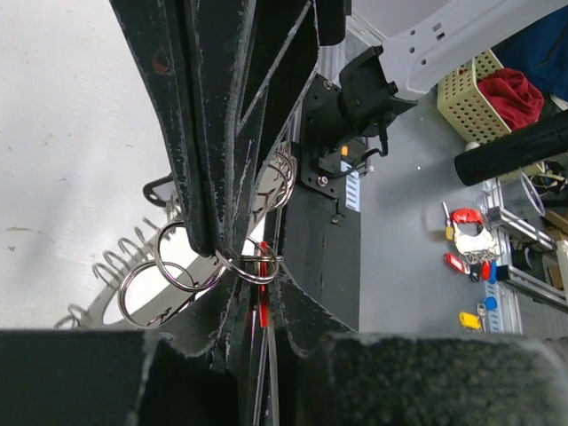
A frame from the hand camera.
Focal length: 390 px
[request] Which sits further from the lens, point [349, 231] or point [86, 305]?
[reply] point [349, 231]
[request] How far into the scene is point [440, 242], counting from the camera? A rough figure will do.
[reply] 67 cm
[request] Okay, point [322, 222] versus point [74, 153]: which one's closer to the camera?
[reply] point [74, 153]
